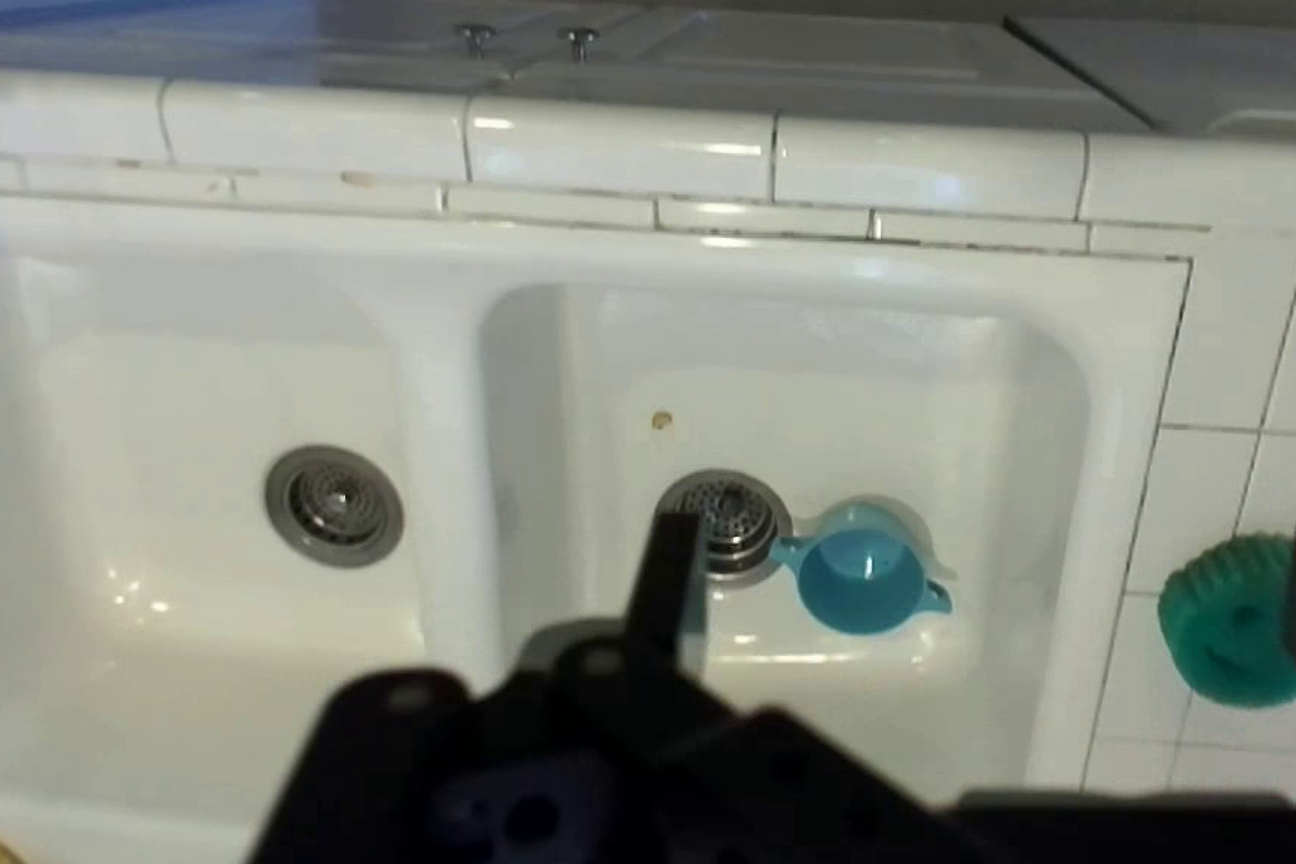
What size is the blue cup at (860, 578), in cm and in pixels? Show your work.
Physical size ≈ 10.4 cm
Opposite edges: (824, 515), (890, 628)
Apparent size = √((890 - 824)² + (628 - 515)²) = 131 px
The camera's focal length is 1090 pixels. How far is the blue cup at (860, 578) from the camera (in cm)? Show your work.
Depth = focal length × physical size / apparent size = 1090 × 10.4 / 131 = 86.5 cm
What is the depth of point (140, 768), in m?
0.813
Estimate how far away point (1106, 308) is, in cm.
57.6
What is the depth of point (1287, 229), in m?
0.554
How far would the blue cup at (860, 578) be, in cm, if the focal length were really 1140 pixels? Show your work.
Depth = focal length × physical size / apparent size = 1140 × 10.4 / 131 = 90.5 cm
